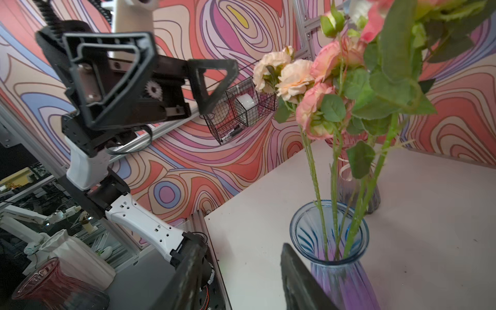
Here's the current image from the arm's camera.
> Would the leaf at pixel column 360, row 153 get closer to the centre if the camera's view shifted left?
No.
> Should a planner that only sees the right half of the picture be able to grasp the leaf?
Yes.
